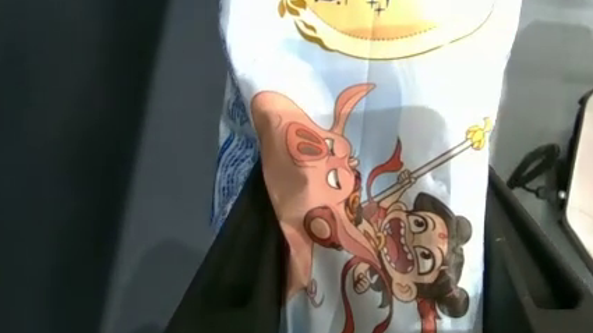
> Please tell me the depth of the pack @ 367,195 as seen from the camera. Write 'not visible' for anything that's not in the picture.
About 8.7 centimetres
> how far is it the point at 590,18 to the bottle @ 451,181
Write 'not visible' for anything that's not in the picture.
not visible
